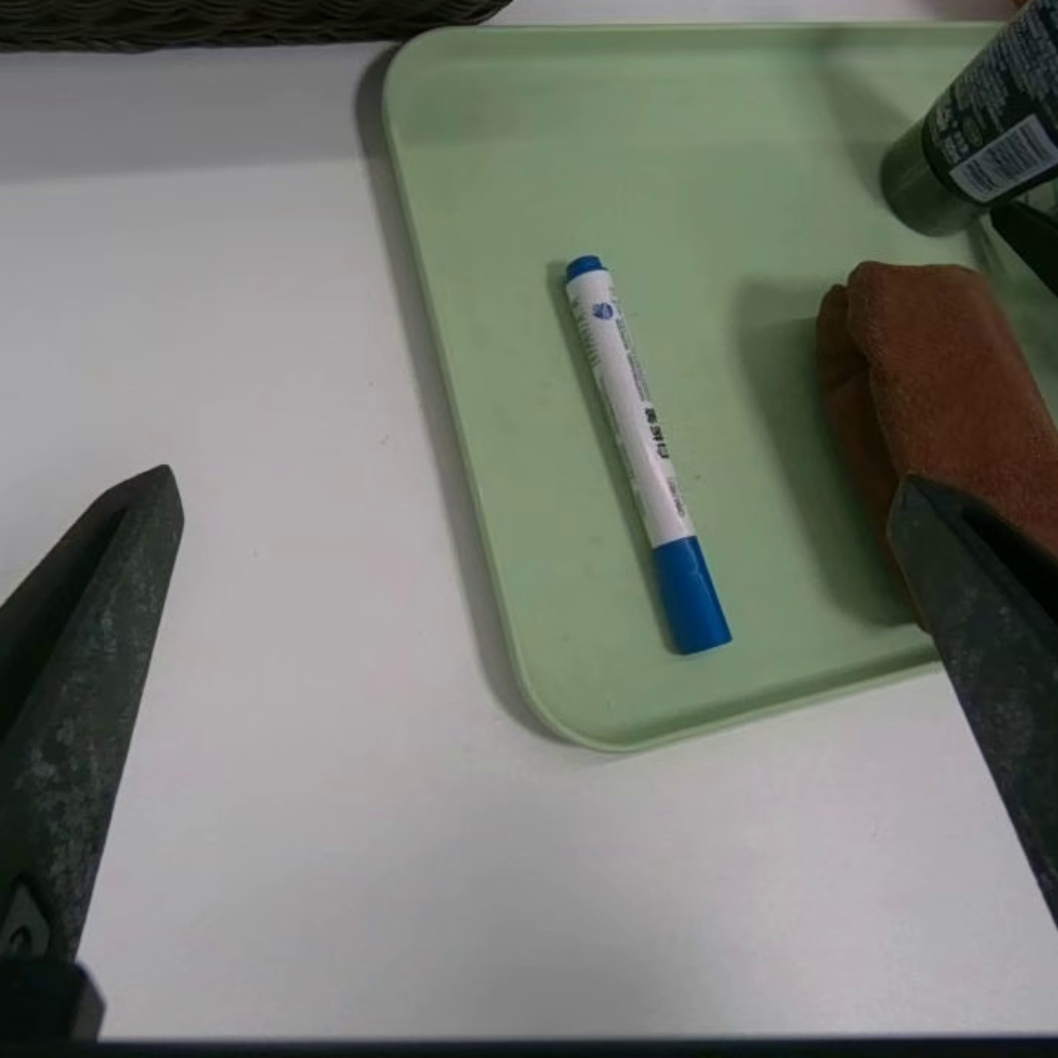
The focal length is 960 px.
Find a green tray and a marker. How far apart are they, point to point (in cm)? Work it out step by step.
Green tray: pixel (661, 147), depth ≈ 37.8 cm
Marker: pixel (693, 615), depth ≈ 31.9 cm
Difference in the image plane ≈ 18.0 cm
Depth difference = 37.8 − 31.9 = 5.9 cm
Straight-line distance = √(difference in the image plane² + depth difference²) = √(18.0² + 5.9²) = 18.9 cm
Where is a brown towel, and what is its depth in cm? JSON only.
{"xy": [931, 395], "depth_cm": 31.6}
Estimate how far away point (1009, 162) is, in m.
0.353
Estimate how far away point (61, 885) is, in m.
0.083
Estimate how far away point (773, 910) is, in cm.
31.7
